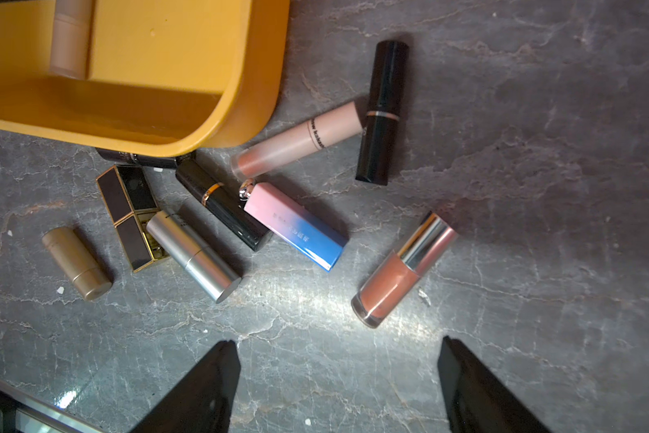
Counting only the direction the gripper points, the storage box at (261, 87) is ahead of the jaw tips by 10.7cm.
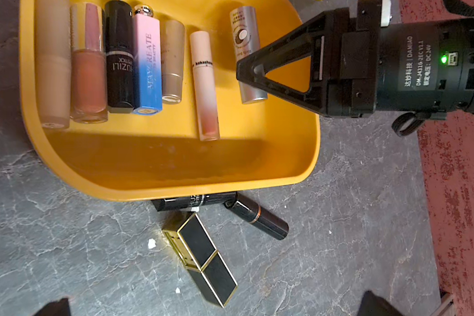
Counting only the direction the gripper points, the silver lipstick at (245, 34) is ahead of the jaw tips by 20.5cm.
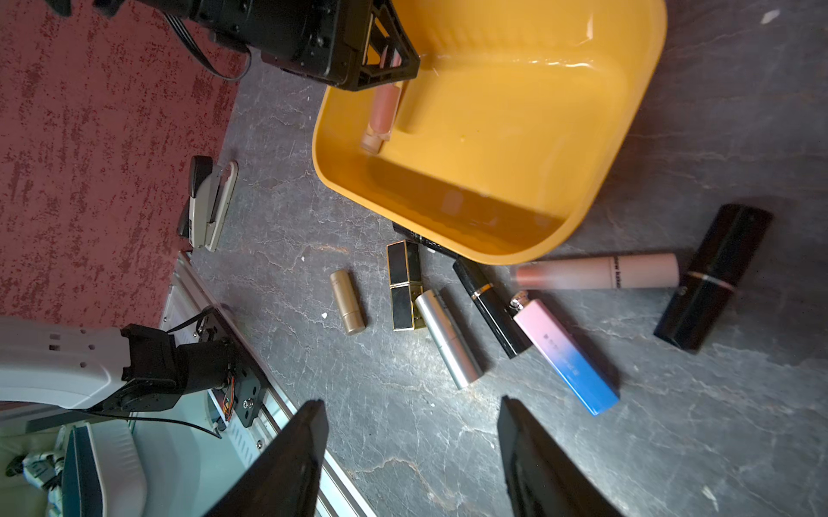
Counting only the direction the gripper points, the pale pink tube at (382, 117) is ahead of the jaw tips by 23.5cm.
